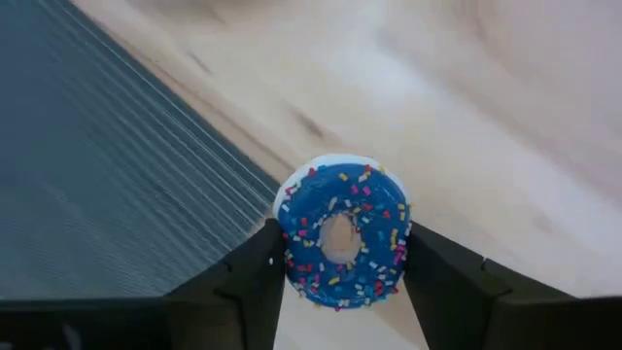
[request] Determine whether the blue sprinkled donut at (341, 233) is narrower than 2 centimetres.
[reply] No
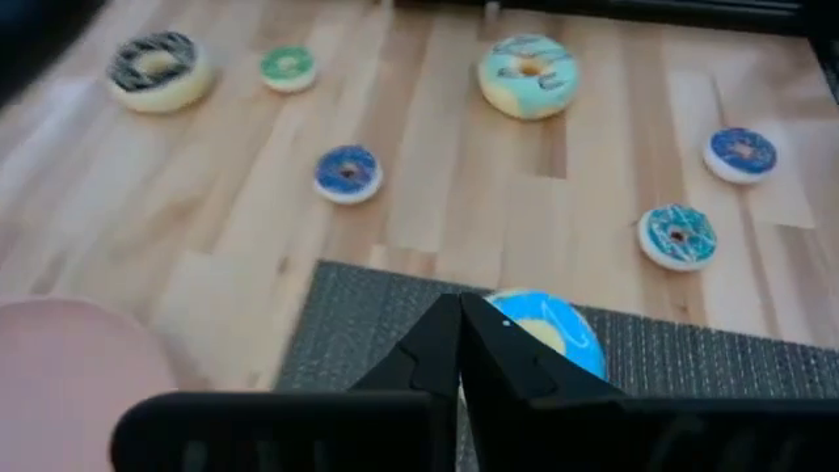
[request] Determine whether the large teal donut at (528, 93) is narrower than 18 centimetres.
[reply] Yes
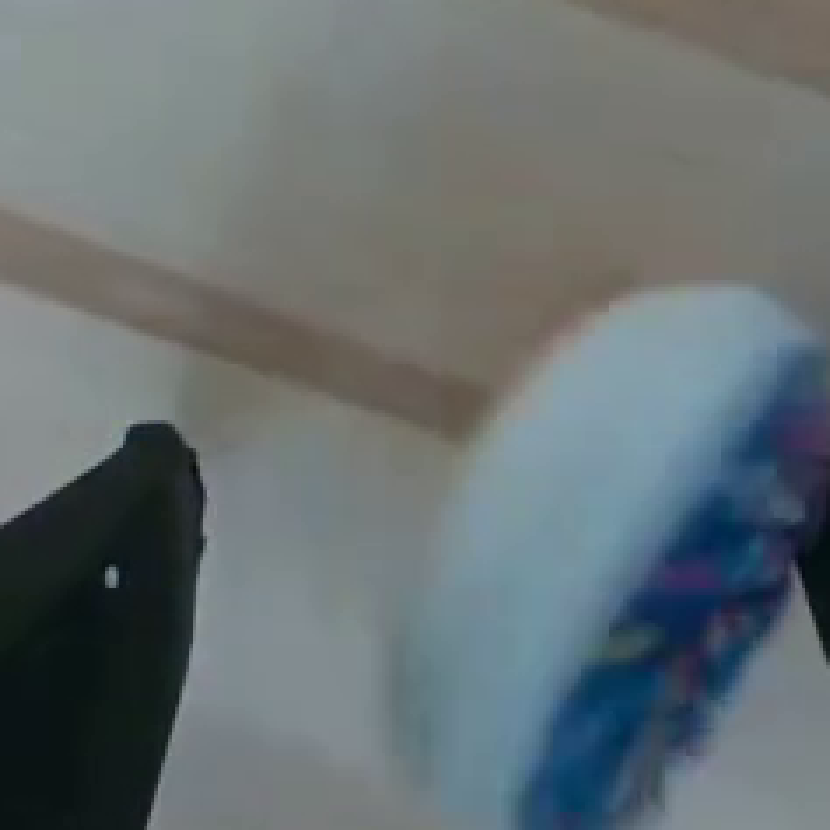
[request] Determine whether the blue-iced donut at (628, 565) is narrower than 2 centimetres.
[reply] No
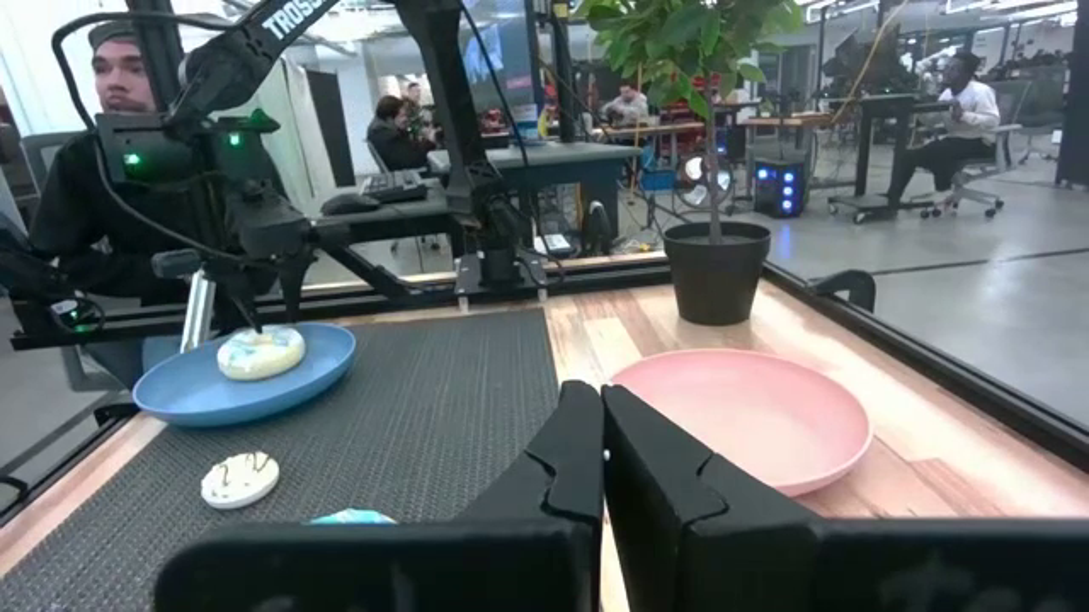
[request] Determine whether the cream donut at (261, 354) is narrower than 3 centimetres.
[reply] No
